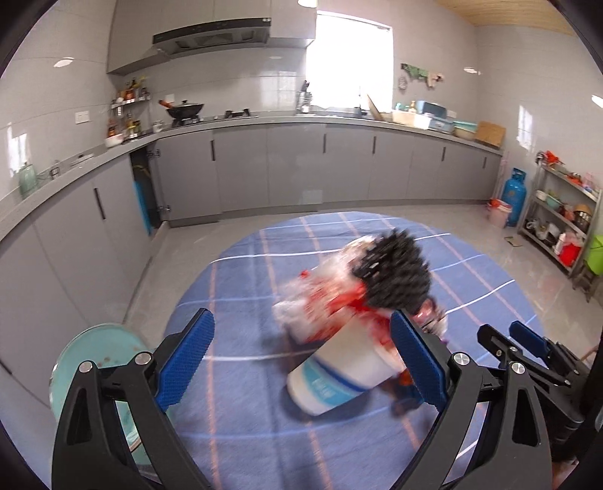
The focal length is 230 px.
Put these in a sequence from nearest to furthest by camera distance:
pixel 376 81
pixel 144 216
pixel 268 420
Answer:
pixel 268 420 → pixel 144 216 → pixel 376 81

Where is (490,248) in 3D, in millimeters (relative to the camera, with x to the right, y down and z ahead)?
(1577, 7, 1477)

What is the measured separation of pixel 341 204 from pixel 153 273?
1535 millimetres

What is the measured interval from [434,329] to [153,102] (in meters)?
2.424

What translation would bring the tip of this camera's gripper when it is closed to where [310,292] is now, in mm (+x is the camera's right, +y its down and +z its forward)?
(8, 5, 76)

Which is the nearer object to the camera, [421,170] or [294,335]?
[294,335]

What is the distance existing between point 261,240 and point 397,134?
1782 mm

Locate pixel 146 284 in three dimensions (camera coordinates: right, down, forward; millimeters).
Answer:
(-911, 213, 1136)

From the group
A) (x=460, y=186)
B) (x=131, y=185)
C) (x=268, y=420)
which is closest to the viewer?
(x=268, y=420)

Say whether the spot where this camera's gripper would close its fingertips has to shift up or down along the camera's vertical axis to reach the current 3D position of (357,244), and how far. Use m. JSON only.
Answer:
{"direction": "up", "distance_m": 0.038}

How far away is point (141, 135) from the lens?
1469 mm

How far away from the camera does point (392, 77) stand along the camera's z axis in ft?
6.012

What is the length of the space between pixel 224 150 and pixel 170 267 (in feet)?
2.878

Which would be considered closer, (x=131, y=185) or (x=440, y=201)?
(x=131, y=185)

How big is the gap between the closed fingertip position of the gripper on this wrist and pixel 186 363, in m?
0.072

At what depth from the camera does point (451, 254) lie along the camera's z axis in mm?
398

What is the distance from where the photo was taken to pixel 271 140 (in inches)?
59.52

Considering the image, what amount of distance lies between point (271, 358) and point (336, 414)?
9.4 cm

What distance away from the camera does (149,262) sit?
1252 millimetres

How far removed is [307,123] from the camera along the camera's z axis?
4.903 ft

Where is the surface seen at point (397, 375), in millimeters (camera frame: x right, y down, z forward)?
(105, 140, 213)

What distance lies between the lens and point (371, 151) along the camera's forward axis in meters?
1.709

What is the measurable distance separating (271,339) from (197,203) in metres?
1.635

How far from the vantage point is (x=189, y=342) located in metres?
0.081

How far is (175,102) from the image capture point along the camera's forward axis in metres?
1.560

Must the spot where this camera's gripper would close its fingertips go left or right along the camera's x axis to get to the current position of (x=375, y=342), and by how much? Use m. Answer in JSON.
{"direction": "right", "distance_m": 0.051}

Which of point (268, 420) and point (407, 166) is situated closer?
point (268, 420)
